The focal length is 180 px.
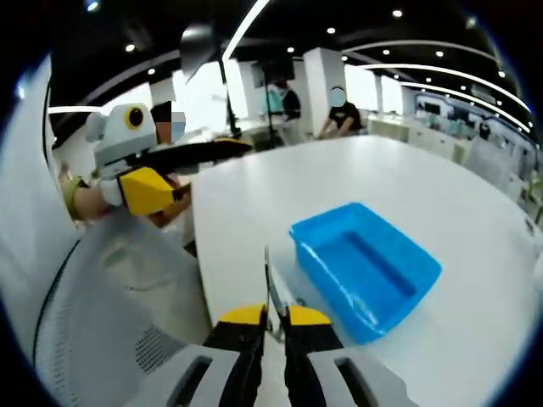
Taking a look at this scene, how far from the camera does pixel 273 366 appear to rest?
0.132m

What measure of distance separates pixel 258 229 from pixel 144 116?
254 millimetres

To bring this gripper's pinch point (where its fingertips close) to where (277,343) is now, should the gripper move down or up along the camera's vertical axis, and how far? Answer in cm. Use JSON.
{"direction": "down", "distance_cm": 7.0}

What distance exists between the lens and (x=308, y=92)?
10.546ft

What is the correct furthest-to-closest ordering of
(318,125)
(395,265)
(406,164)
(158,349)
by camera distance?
(318,125) → (406,164) → (395,265) → (158,349)

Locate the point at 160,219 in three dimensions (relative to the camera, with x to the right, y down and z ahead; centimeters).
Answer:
(-50.2, 0.8, 69.2)

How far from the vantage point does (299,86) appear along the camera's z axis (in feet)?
10.744

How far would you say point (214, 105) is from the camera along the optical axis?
2.668 ft

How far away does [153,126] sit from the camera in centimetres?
16.1

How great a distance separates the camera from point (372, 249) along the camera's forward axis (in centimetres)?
23.2

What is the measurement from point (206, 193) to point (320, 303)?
1.374ft

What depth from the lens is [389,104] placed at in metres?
3.666

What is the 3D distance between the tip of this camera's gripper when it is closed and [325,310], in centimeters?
8.8

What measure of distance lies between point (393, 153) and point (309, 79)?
3386 mm

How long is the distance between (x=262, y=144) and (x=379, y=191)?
2.245m

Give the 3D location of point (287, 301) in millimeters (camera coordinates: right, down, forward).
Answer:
(16, 99, 196)

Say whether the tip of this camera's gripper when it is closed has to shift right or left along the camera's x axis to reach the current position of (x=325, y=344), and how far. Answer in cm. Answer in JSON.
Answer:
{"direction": "right", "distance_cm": 1.7}

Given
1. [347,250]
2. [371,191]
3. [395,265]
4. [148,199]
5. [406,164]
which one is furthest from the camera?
[406,164]

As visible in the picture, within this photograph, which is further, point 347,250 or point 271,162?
point 271,162

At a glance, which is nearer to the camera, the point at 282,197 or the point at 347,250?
the point at 347,250

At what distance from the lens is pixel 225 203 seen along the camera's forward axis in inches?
16.43

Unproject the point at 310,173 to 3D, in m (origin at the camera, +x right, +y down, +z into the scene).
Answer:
(0.106, -0.127, 0.501)

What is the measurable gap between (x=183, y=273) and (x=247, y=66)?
14.271 feet

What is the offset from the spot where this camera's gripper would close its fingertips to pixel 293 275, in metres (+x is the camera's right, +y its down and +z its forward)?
(0.022, 0.015, 0.102)

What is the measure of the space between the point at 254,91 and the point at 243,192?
395.6 cm

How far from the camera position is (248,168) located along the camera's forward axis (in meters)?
0.612

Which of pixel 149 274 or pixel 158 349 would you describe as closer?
pixel 158 349
